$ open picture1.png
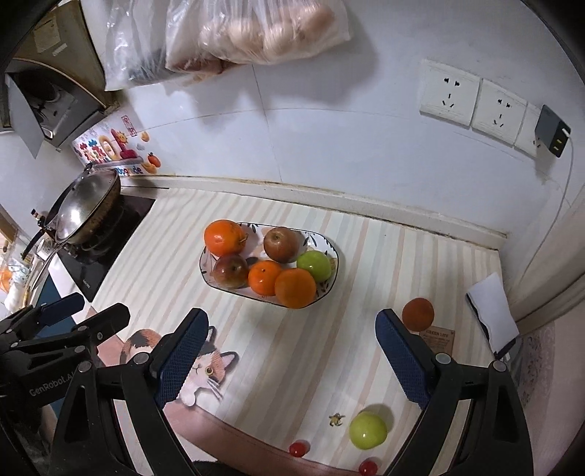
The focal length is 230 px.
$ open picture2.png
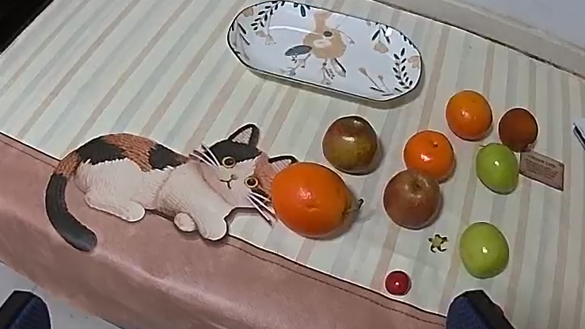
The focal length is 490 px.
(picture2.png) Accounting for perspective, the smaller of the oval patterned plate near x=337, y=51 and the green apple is the green apple.
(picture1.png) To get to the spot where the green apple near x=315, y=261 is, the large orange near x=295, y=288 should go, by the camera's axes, 3.2 centimeters right, 3.6 centimeters up and 3.3 centimeters forward.
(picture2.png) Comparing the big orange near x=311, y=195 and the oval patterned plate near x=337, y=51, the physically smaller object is the big orange.
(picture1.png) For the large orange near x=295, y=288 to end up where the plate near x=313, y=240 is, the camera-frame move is 3.6 centimeters right, 7.3 centimeters up and 10.0 centimeters forward.
